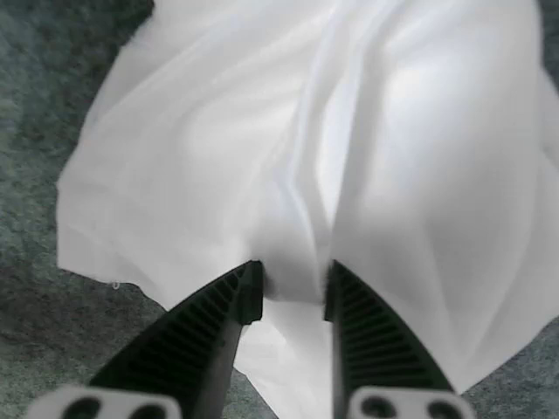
How far from the camera would you say the point at (314, 207) is?
13.0 centimeters

Between the point at (314, 207) and the point at (355, 271), what's the distance?
3.0 centimeters

How far back from the lens is the point at (355, 271)?
14.1 centimeters

Depth of the point at (195, 142) from the viewer?
12.6 centimeters

What's the z-distance of the point at (293, 82) from the camera?
11.7 centimeters

Depth-wise, how much farther is the point at (455, 120) than the point at (196, 393)?
3.9 centimeters

Give the depth of the point at (526, 301) relative to the camera.
14.5 centimeters

